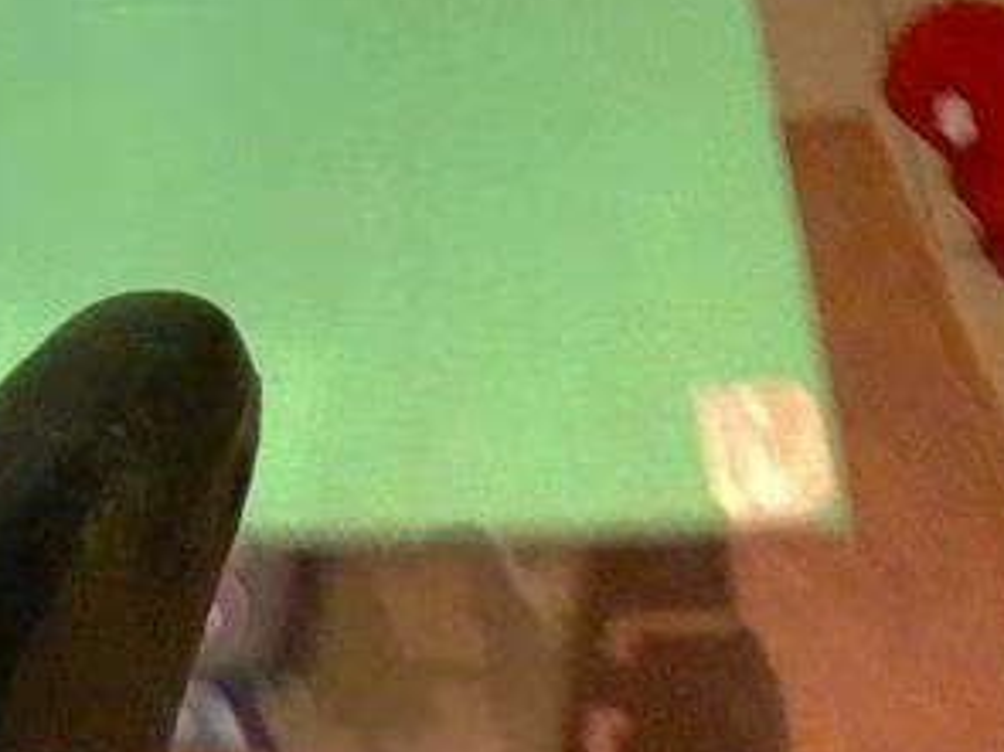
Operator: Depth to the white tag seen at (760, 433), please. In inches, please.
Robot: 10.8 inches.
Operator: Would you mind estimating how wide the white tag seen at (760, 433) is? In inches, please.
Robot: 1.0 inches.
